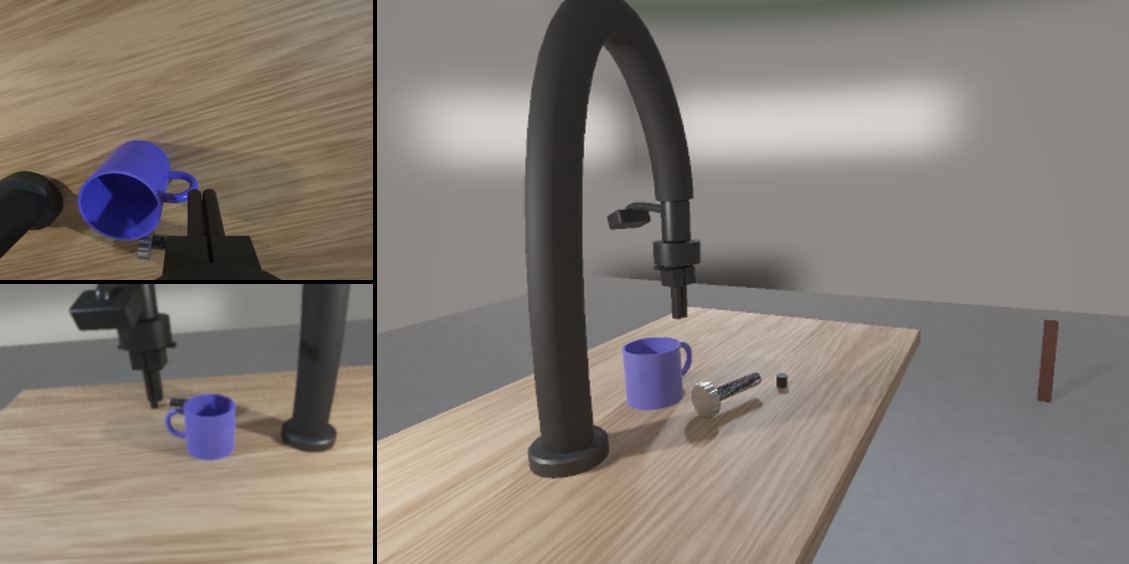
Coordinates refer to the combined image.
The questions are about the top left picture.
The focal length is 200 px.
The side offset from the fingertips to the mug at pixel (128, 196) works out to 9.4 centimeters left.
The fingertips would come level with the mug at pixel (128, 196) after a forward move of 9.0 centimeters.
